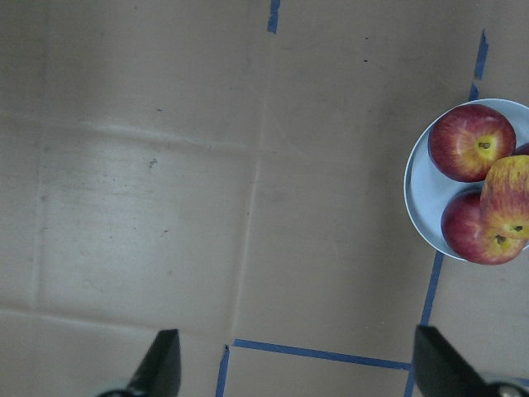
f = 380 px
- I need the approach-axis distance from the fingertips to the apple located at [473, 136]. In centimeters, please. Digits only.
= 22.1
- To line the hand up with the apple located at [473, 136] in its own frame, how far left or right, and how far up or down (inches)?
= 7.3 to the right; 3.8 up
